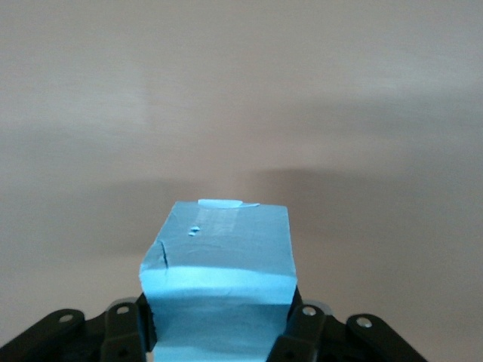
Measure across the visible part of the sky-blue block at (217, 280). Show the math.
Real span ≈ 5.8 cm
Endpoints: (140, 280), (296, 280)
Span in pixels = 296 − 140 = 156 px
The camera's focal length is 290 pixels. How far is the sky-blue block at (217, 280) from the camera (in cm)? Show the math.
Distance from the camera = focal length × real span ÷ span in pixels = 290 × 5.8 ÷ 156 = 10.8 cm
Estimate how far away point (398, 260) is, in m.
0.286
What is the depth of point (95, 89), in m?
0.255
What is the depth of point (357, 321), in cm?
10.7
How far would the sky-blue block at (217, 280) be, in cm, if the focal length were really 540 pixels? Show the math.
Distance from the camera = focal length × real span ÷ span in pixels = 540 × 5.8 ÷ 156 = 20.1 cm
